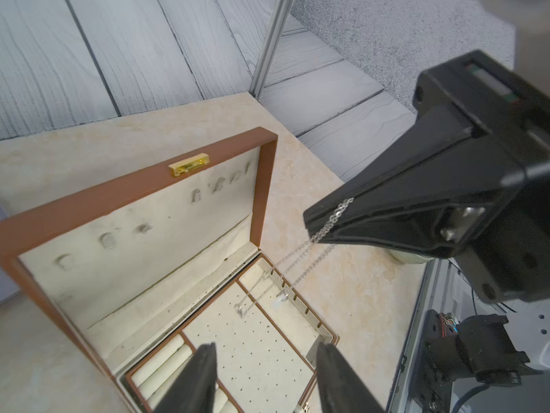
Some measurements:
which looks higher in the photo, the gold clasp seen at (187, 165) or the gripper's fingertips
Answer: The gold clasp seen at (187, 165) is higher in the photo.
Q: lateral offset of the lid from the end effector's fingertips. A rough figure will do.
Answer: That's 4 inches left.
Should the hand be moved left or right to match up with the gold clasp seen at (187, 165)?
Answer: Left, judging by the image.
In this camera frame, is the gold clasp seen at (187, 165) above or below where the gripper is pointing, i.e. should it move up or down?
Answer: Head up to aim at the gold clasp seen at (187, 165).
